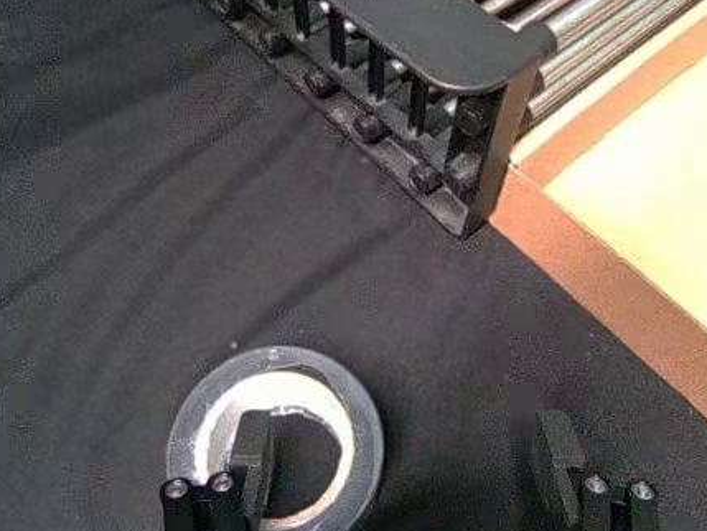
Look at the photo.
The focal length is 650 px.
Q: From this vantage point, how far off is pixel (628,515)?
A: approximately 0.151 meters
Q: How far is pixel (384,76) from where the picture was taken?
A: approximately 0.237 meters
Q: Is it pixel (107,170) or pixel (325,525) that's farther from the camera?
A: pixel (107,170)
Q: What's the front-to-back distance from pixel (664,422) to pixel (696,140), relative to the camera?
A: approximately 0.052 meters
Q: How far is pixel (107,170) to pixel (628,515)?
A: approximately 0.217 meters
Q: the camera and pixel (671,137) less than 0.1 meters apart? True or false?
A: false
